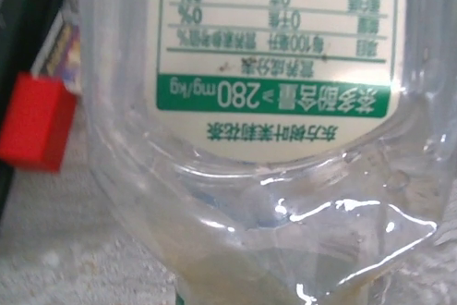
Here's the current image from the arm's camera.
Along its longest axis, the red block measures 6.6 cm.
